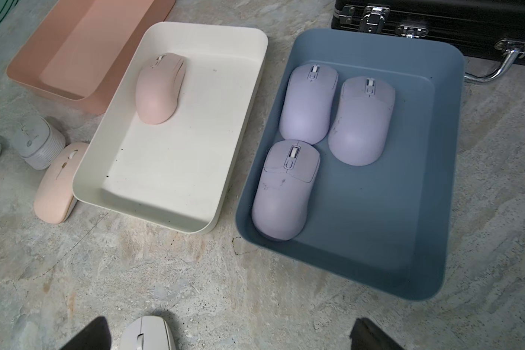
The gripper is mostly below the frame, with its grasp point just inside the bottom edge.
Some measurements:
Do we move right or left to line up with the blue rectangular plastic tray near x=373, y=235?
right
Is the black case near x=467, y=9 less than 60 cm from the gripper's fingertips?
Yes
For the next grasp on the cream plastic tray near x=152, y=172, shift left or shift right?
left
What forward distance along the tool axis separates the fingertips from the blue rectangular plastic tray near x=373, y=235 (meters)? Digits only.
0.158
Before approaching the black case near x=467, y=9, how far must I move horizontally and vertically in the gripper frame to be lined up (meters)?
right 0.260, then up 0.132
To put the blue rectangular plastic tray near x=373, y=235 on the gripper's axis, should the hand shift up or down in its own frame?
down
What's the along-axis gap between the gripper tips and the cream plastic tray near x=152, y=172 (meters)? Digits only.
0.252
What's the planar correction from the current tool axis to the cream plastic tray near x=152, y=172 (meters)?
left 0.102, then down 0.042
